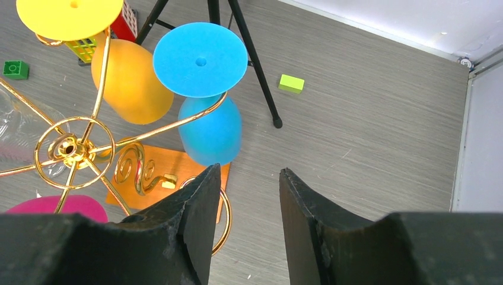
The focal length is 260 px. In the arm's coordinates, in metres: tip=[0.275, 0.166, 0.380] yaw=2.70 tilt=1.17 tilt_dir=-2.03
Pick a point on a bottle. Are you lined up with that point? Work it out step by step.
Bottle: at (23, 127)
Going straight down, the gripper lands at: (241, 206)
Gap right in the picture ≈ -0.200 m
Gap up in the picture ≈ 0.050 m
Picture right, in the arm's axes = (cos(yaw), sin(yaw)) = (cos(2.70), sin(2.70)) = (-0.904, 0.427)
Picture up, in the arm's axes = (-sin(yaw), cos(yaw)) = (-0.427, -0.904)
Move = gap right × picture right + gap up × picture up = -0.200 × (-0.904, 0.427) + 0.050 × (-0.427, -0.904) = (0.159, -0.131) m
Goal = tip + move = (0.275, 0.166) + (0.159, -0.131) = (0.434, 0.035) m
Length of the move = √(0.159² + (-0.131)²) = 0.206 m
Lined up (within 0.02 m)? 0.206 ≥ 0.02, so no
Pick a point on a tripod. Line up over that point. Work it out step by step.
Tripod: at (239, 19)
Going straight down, the gripper lands at: (241, 206)
Gap right in the picture ≈ -0.010 m
Gap up in the picture ≈ 0.257 m
Picture right, in the arm's axes = (cos(yaw), sin(yaw)) = (cos(2.70), sin(2.70)) = (-0.904, 0.427)
Picture up, in the arm's axes = (-sin(yaw), cos(yaw)) = (-0.427, -0.904)
Move = gap right × picture right + gap up × picture up = -0.010 × (-0.904, 0.427) + 0.257 × (-0.427, -0.904) = (-0.101, -0.237) m
Goal = tip + move = (0.275, 0.166) + (-0.101, -0.237) = (0.174, -0.071) m
Length of the move = √((-0.101)² + (-0.237)²) = 0.258 m
Lined up to begin with (within 0.02 m)? 0.258 ≥ 0.02, so no
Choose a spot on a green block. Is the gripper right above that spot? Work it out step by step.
Green block: at (290, 83)
Going straight down, the gripper lands at: (241, 206)
Gap right in the picture ≈ 0.100 m
Gap up in the picture ≈ 0.253 m
Picture right, in the arm's axes = (cos(yaw), sin(yaw)) = (cos(2.70), sin(2.70)) = (-0.904, 0.427)
Picture up, in the arm's axes = (-sin(yaw), cos(yaw)) = (-0.427, -0.904)
Move = gap right × picture right + gap up × picture up = 0.100 × (-0.904, 0.427) + 0.253 × (-0.427, -0.904) = (-0.198, -0.186) m
Goal = tip + move = (0.275, 0.166) + (-0.198, -0.186) = (0.077, -0.020) m
Length of the move = √((-0.198)² + (-0.186)²) = 0.272 m
Lined up (within 0.02 m)? 0.272 ≥ 0.02, so no
